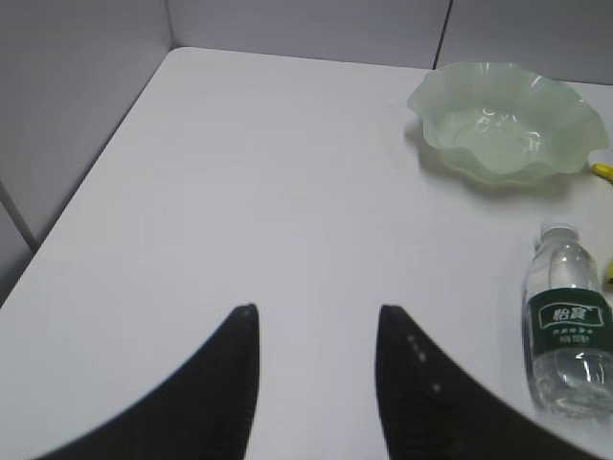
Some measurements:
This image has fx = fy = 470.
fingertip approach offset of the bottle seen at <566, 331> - 0.194 metres
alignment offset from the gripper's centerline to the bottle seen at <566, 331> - 0.187 metres right and 0.133 metres down
